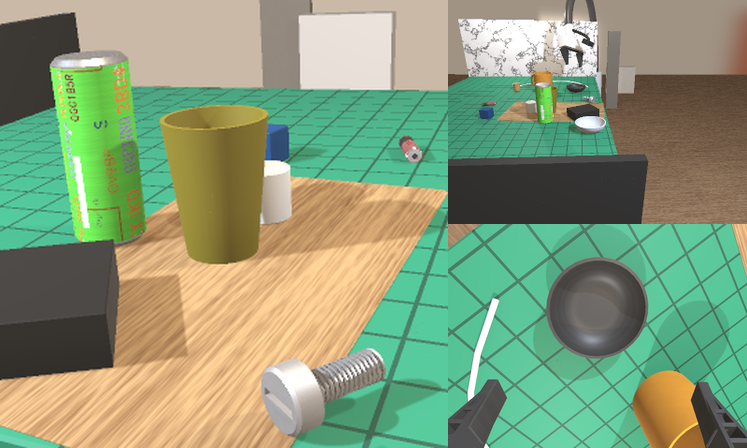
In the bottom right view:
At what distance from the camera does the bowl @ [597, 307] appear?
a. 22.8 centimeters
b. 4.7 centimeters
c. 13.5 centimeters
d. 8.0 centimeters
a.
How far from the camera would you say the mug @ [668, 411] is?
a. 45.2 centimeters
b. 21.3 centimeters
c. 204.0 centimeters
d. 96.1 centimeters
b.
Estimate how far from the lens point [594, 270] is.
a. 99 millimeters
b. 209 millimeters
b.
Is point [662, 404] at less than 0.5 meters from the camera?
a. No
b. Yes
b.
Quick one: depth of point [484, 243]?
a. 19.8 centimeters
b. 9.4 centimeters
a.
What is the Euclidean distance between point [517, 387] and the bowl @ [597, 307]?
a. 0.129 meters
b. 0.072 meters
a.
